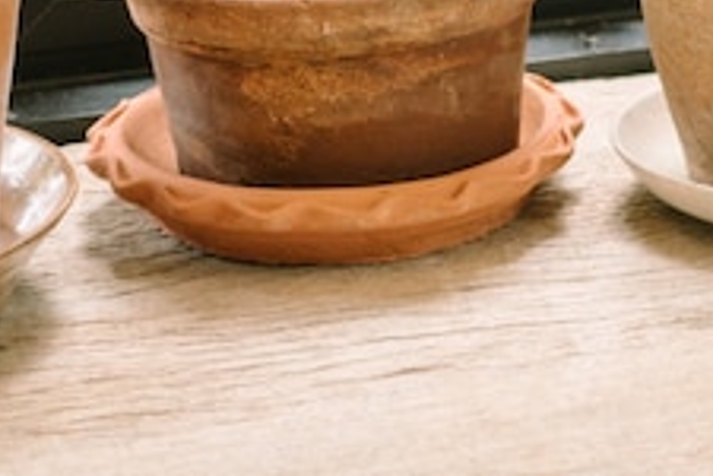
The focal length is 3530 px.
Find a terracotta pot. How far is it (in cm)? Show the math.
Position in the image: (340, 71)
Edge pixels: (160, 84), (521, 58)
Size in the image = sqrt((521 - 160)^2 + (84 - 58)^2) = 362 px
Actual size: about 13.9 cm
Depth = focal length * actual size / size in the image = 3530 * 13.9 / 362 = 135.5 cm
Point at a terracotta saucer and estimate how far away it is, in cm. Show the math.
Position in the image: (331, 211)
Edge pixels: (96, 172), (571, 153)
Size in the image = sqrt((571 - 96)^2 + (172 - 153)^2) = 475 px
Actual size: about 18.2 cm
Depth = focal length * actual size / size in the image = 3530 * 18.2 / 475 = 135.3 cm
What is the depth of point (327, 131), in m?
1.352
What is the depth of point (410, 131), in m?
1.365
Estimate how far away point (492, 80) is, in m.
1.387
